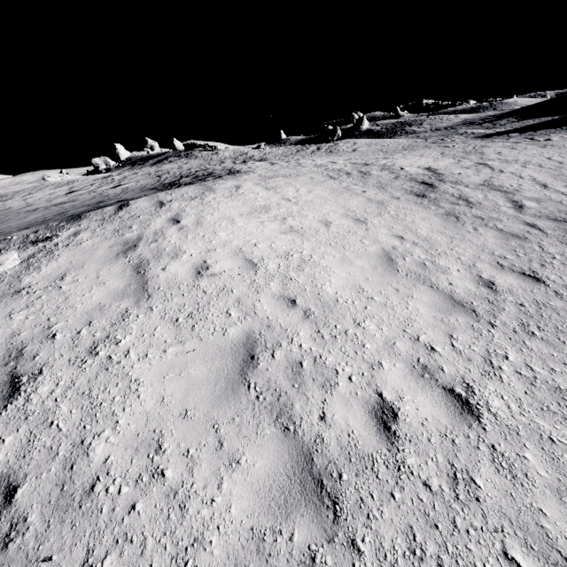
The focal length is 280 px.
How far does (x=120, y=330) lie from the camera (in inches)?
179

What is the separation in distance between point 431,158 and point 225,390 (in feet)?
69.2

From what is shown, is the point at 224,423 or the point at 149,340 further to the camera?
the point at 149,340

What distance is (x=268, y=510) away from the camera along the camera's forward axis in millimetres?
2758

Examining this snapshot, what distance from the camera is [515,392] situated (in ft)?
12.4

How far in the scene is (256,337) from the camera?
447cm

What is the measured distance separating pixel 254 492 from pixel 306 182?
11396 mm

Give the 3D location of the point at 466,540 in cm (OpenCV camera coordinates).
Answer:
(167, 235, 259)

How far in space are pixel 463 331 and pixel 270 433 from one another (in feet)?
11.7

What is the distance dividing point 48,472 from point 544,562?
4825 mm

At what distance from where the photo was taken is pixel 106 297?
5.16 m

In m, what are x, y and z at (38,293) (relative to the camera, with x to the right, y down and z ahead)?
(-4.52, 0.19, 5.23)

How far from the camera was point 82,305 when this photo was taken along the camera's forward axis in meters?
5.00

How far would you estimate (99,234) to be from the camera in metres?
6.97

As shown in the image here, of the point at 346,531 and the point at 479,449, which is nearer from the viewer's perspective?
the point at 346,531

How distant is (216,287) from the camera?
17.8 feet

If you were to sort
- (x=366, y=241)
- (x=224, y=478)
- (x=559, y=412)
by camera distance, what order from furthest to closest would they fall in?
(x=366, y=241) → (x=559, y=412) → (x=224, y=478)

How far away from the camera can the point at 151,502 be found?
9.18 feet

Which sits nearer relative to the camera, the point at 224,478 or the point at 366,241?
the point at 224,478

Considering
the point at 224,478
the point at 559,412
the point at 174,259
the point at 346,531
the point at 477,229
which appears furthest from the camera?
the point at 477,229

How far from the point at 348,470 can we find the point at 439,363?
6.86 feet

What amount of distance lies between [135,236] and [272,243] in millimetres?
3348

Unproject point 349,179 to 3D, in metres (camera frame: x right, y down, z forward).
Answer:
(3.16, -4.98, 13.55)
